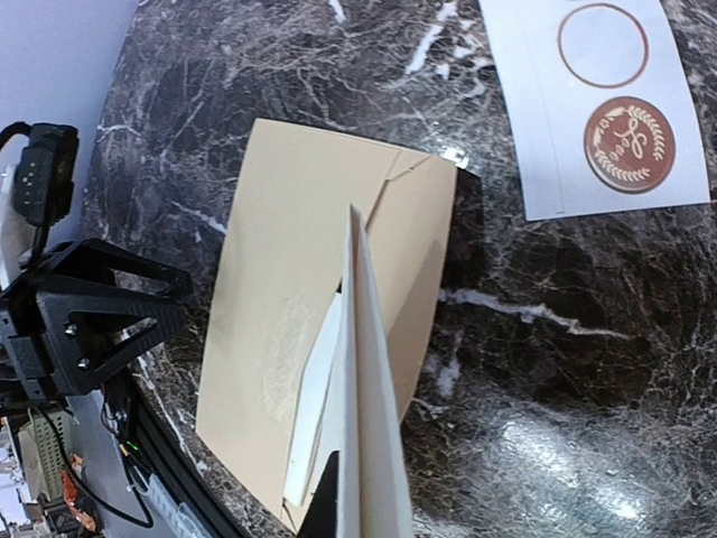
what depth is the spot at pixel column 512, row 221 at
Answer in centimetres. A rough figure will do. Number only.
13
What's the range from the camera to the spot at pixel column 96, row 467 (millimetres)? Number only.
462
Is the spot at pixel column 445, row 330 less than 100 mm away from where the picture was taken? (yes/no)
No.
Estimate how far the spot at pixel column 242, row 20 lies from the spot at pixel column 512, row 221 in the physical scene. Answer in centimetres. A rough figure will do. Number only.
22
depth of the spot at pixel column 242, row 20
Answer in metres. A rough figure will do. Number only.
0.21
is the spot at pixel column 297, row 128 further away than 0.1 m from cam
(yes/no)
Yes.
